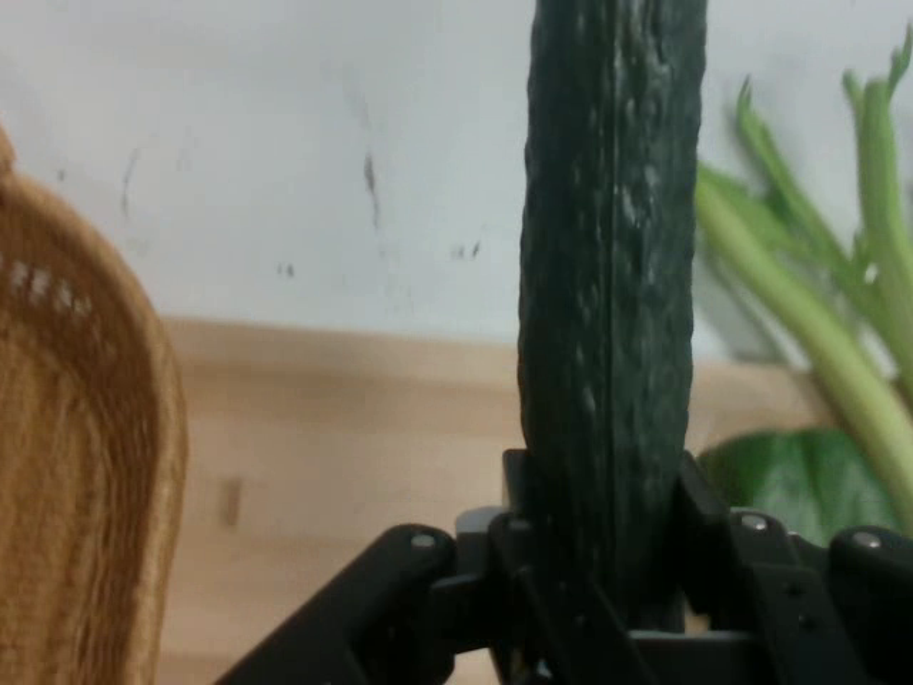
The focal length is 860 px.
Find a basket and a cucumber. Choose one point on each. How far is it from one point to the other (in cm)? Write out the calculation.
Basket: pixel (93, 424), depth ≈ 34.8 cm
Cucumber: pixel (616, 70), depth ≈ 13.6 cm
Offset in the image plane ≈ 18.6 cm
Depth offset = 34.8 - 13.6 = 21.2 cm
Straight-line distance = √(offset in the image plane² + depth offset²) = √(18.6² + 21.2²) = 28.2 cm
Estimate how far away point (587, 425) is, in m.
0.14
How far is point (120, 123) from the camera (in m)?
0.40
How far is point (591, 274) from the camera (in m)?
0.14
